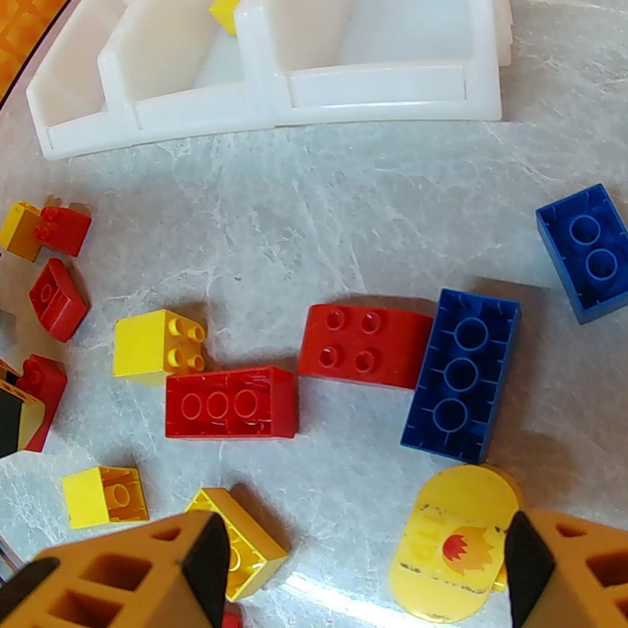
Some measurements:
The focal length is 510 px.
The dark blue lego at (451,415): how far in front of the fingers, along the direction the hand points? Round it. approximately 8 cm
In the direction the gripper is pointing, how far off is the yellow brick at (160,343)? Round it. approximately 14 cm
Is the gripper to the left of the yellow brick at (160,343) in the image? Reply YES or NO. NO
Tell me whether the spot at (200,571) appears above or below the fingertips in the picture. below
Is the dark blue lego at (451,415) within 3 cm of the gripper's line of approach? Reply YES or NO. NO
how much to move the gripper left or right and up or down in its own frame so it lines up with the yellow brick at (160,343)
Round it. left 10 cm, then down 5 cm
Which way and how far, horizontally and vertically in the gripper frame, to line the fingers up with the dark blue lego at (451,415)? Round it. right 4 cm, then down 5 cm
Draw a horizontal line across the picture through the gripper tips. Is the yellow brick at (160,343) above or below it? above
